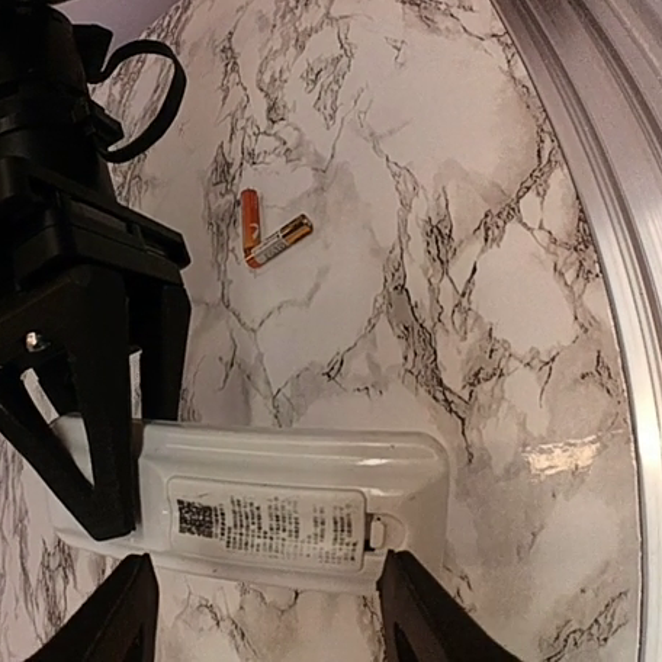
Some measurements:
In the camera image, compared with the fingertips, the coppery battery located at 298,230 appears higher.
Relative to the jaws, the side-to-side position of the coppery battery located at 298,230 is 0.017 m to the right.
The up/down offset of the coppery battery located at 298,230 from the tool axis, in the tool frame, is 0.026 m up.
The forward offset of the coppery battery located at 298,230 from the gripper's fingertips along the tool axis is 0.199 m.
